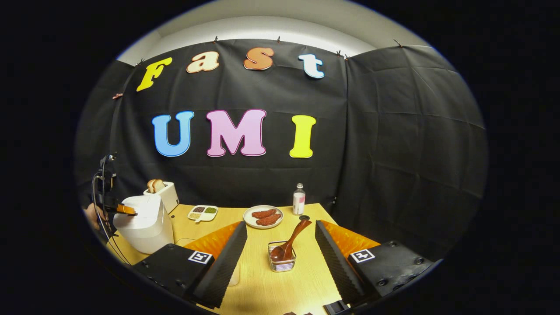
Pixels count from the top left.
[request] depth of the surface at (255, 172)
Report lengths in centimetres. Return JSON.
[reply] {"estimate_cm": 85.6}
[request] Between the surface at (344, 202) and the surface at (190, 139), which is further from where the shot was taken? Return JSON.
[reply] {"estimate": "surface at (344, 202)"}
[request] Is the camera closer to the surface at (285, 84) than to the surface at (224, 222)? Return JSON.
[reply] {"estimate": false}
